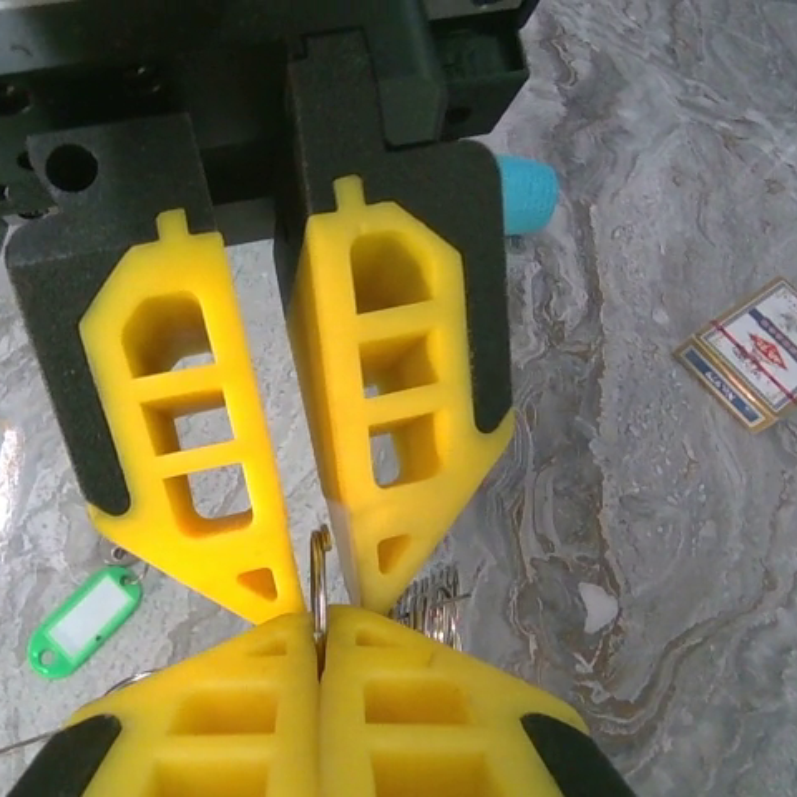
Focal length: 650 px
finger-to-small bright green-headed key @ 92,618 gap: 18.8 cm
